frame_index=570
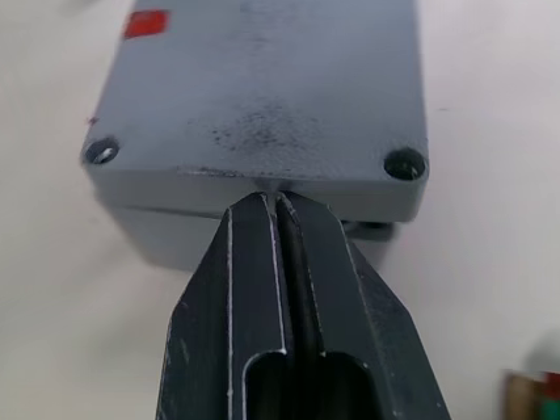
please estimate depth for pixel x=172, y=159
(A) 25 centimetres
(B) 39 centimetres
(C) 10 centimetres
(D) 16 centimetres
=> (C) 10 centimetres
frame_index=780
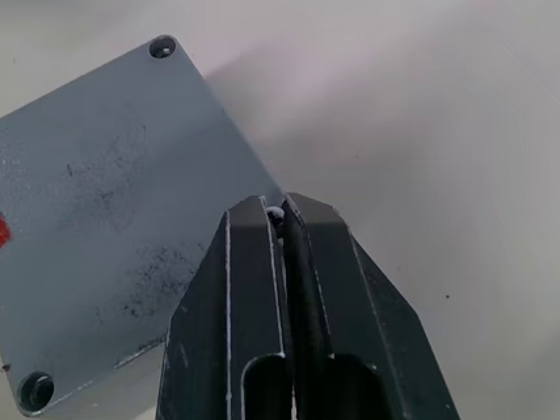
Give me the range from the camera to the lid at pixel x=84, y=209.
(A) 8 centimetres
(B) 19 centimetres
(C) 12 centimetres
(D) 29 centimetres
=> (C) 12 centimetres
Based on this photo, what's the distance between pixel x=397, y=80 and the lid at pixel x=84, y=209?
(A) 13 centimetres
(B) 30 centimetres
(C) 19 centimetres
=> (A) 13 centimetres
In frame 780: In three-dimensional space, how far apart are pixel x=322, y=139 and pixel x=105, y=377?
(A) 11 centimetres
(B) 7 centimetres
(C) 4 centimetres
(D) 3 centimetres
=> (A) 11 centimetres
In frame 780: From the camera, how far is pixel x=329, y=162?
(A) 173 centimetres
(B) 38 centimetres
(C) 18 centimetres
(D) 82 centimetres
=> (C) 18 centimetres
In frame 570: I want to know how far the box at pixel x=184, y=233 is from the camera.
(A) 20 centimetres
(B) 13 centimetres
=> (B) 13 centimetres
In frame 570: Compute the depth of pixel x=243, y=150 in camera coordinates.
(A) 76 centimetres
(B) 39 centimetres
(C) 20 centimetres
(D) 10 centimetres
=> (D) 10 centimetres
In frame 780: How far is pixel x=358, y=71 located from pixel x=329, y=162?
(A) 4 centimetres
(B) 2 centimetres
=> (A) 4 centimetres
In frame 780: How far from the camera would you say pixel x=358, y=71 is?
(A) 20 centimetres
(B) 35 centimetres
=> (A) 20 centimetres
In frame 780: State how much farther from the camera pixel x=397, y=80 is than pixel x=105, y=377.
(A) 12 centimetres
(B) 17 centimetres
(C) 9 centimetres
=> (C) 9 centimetres
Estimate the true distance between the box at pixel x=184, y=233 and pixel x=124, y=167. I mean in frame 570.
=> 3 centimetres
